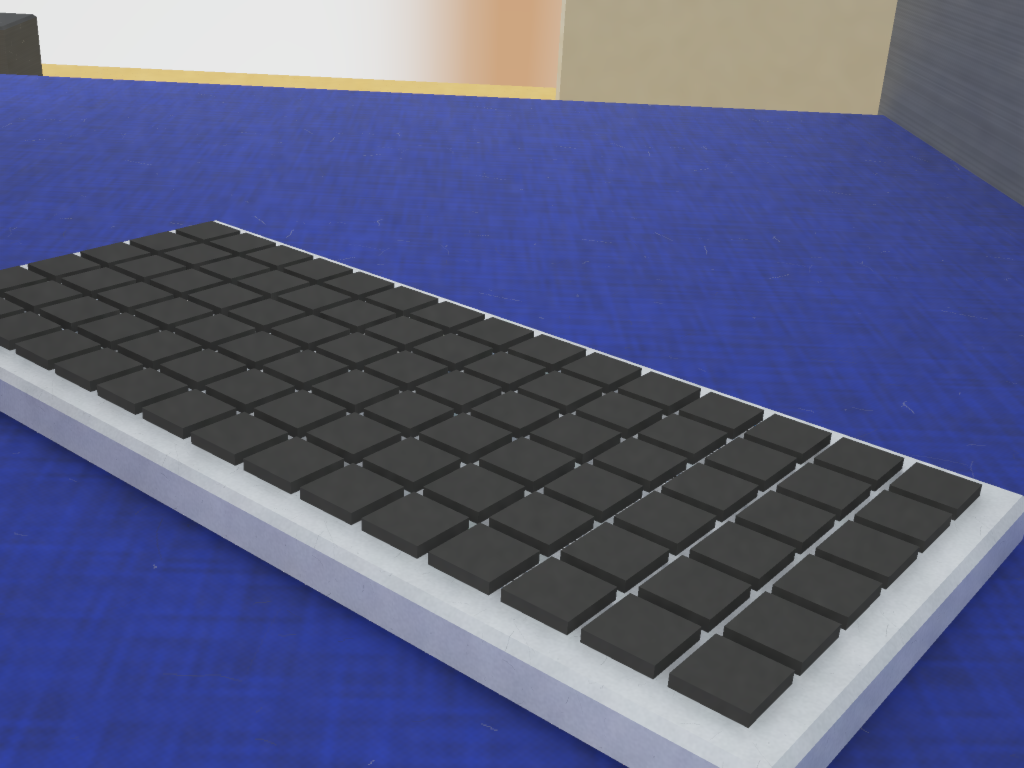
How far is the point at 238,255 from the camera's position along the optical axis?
16.14 inches

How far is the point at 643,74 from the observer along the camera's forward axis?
2.628 meters

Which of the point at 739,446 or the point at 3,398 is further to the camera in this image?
the point at 3,398

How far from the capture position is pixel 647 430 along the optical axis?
0.299m

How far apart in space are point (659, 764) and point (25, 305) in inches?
9.56

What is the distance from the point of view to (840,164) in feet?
2.136

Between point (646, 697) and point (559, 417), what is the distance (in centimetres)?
11.2

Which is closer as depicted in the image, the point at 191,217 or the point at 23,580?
the point at 23,580

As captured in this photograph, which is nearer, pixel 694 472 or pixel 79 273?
pixel 694 472

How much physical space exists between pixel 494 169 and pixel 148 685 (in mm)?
412

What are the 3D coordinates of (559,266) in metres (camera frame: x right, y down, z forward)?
(0.018, -0.045, 0.467)

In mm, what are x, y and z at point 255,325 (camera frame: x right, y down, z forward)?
(-75, -17, 352)

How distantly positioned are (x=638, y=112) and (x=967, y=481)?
507mm

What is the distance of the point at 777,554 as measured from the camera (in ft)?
0.817

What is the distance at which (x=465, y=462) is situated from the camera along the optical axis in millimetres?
284

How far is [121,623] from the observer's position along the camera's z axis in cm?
24.4

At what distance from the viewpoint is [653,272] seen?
46.6 centimetres

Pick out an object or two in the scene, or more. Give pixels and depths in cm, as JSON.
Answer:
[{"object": "keyboard", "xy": [509, 493], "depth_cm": 26.7}]
